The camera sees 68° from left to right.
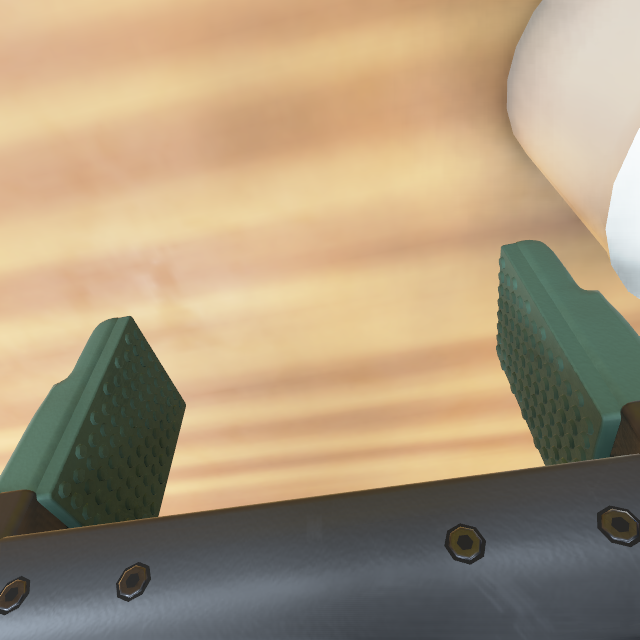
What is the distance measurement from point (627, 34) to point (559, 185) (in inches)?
1.53

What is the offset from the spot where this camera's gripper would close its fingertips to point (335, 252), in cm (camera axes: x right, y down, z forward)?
(0.6, -3.2, 6.3)

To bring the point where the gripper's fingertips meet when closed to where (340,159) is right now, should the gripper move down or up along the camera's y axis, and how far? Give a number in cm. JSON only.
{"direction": "up", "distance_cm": 6.2}

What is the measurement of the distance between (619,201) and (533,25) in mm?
76

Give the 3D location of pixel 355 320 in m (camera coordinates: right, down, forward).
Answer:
(0.016, 0.000, 0.219)

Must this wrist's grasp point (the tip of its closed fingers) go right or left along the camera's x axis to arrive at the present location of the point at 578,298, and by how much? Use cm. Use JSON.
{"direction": "right", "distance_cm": 5.0}

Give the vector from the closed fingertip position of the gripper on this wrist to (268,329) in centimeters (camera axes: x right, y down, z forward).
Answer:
(-2.5, 0.0, 9.0)

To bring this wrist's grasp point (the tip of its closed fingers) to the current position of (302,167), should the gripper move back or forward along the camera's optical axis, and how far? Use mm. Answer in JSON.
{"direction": "forward", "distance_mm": 40}

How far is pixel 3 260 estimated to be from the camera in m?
0.194

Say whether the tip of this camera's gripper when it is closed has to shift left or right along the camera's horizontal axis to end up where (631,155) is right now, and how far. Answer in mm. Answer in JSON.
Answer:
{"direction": "right", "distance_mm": 59}

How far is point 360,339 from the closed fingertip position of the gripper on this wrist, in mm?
97

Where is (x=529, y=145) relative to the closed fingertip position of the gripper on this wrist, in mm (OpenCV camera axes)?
(65, -59, 17)

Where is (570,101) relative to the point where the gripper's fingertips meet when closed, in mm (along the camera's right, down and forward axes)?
(60, -57, -17)

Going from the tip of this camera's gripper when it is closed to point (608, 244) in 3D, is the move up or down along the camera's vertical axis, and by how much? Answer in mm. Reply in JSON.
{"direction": "up", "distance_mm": 21}

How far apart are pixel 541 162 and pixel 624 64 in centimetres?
4.4

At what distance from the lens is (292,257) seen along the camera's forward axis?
196mm

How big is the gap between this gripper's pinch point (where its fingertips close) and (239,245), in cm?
7.7

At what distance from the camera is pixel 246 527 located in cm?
6.5

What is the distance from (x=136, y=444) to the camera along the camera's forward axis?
4.59 inches

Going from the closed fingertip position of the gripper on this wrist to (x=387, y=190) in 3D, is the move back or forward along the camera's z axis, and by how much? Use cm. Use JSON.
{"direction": "forward", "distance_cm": 4.6}
